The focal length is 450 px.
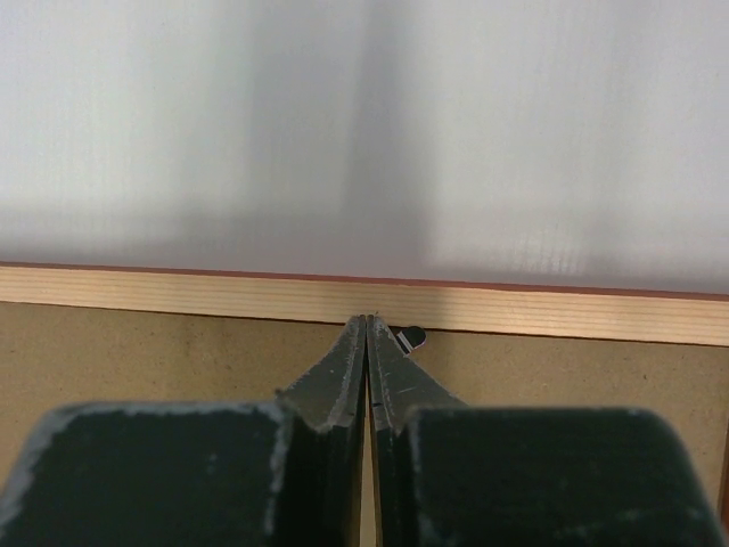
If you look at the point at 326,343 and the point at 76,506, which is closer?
the point at 76,506

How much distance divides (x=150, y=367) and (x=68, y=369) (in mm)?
37

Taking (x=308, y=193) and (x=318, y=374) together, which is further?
(x=308, y=193)

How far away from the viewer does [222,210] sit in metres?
0.16

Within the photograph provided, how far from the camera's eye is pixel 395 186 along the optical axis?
0.504 ft

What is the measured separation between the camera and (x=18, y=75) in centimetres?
16.8

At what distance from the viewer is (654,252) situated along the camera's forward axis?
14.5 centimetres

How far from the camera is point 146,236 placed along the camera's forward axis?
0.17 meters

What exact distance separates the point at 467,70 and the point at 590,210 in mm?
61

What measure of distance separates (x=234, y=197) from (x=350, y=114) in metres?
0.05

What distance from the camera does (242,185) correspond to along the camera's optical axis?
161 millimetres

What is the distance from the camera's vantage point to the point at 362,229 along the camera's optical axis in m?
0.16

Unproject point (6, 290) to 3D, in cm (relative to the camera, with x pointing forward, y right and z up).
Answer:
(17.8, -14.7, -0.5)

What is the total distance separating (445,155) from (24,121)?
16.2 centimetres

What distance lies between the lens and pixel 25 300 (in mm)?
177

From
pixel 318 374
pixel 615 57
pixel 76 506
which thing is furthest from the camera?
pixel 615 57

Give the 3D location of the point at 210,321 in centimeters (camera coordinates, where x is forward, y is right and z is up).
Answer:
(16.8, -6.0, -1.7)

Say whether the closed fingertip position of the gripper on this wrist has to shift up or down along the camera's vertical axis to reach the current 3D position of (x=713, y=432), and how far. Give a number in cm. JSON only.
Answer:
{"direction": "down", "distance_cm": 3.6}

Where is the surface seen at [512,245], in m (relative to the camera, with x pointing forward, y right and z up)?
(0.151, 0.048, 0.011)

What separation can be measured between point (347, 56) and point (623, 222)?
10.7cm

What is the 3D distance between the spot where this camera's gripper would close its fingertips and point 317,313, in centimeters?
2.1

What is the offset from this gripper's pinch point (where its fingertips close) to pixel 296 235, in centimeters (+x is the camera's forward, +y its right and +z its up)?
(1.1, -2.5, 3.2)

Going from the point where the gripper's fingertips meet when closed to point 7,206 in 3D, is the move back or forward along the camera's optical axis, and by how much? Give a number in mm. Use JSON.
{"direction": "forward", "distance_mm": 27}

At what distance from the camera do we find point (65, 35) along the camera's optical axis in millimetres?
164

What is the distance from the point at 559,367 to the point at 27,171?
0.21 metres

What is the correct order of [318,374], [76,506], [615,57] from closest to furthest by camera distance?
[76,506] < [318,374] < [615,57]

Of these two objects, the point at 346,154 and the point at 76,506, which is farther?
the point at 346,154
